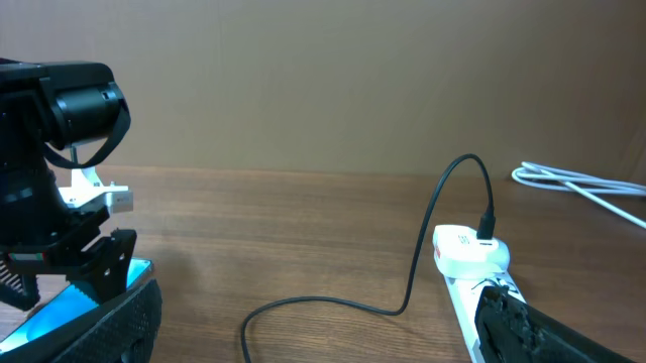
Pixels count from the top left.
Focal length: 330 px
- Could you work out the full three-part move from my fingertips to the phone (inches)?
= 9.8 left, then 6.9 down, then 6.7 forward
